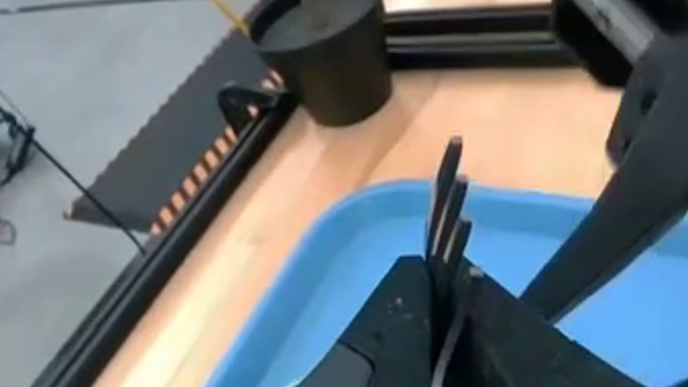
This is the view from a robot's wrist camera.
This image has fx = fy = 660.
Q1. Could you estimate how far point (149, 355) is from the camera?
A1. Roughly 0.473 metres.

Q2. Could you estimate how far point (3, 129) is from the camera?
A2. Roughly 2.927 metres.

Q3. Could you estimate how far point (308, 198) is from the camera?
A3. Roughly 0.531 metres.

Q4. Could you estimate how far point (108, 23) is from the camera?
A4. Roughly 3.483 metres.

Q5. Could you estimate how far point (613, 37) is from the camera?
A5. Roughly 0.191 metres.

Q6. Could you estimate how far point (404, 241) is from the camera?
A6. Roughly 0.459 metres.

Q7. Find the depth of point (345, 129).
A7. Roughly 0.583 metres.

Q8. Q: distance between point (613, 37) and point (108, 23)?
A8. Roughly 3.644 metres.

